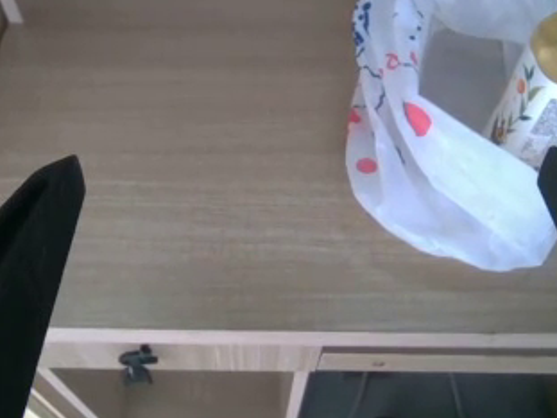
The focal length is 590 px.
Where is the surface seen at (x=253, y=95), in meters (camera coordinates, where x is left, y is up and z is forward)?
(0.024, 0.098, 0.508)

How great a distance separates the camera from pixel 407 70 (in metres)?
0.39

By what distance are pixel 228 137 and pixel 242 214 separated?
2.97 inches

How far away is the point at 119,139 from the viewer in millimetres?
473

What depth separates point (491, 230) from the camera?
40.0 cm

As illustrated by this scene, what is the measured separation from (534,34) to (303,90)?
19.4 cm

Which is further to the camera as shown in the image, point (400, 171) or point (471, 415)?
point (471, 415)

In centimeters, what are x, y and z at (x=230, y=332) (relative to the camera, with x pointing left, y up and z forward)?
(3.5, -8.4, 39.4)

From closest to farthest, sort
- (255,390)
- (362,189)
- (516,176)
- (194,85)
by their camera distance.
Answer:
1. (516,176)
2. (362,189)
3. (194,85)
4. (255,390)

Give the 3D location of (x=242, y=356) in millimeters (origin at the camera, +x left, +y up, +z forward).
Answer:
(29, -112, 441)

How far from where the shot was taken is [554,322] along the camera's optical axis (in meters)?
0.42

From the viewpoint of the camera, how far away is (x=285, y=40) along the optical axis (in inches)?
21.58

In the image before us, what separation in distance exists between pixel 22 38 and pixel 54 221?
0.49m

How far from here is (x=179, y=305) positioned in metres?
0.40

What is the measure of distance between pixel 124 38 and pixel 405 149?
0.943ft

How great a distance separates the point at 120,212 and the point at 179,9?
23.5 centimetres

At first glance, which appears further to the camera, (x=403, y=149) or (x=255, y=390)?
(x=255, y=390)

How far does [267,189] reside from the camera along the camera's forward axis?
0.46 m

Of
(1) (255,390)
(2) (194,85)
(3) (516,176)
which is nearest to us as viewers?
(3) (516,176)

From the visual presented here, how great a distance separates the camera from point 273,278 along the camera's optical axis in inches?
16.36

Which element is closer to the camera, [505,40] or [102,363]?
[102,363]

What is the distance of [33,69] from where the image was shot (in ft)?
1.66

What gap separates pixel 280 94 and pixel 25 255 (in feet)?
1.42
